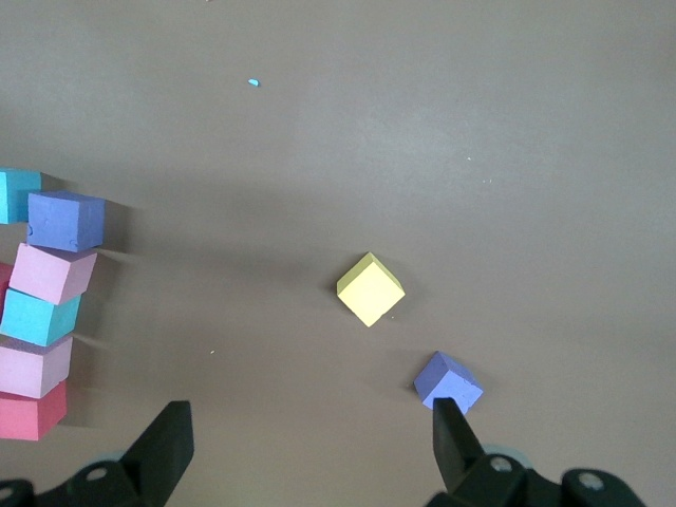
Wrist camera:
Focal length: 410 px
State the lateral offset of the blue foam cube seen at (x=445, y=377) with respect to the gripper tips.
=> Right 0.150 m.
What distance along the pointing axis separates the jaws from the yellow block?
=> ~0.337 m.
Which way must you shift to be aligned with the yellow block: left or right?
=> Right.
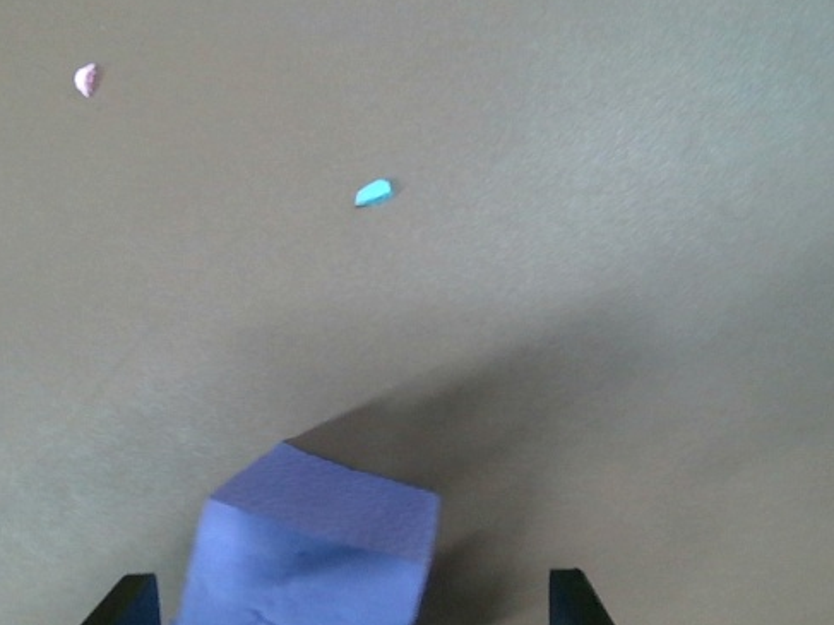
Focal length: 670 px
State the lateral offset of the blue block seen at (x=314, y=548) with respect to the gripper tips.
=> Left 0.011 m.
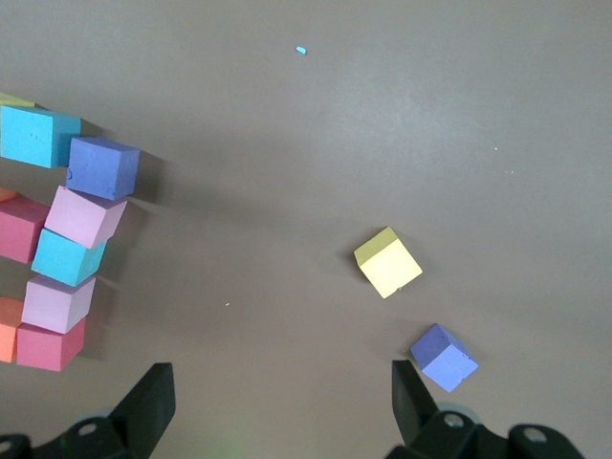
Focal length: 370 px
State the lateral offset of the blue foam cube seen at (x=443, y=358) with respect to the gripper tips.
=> Right 0.205 m.
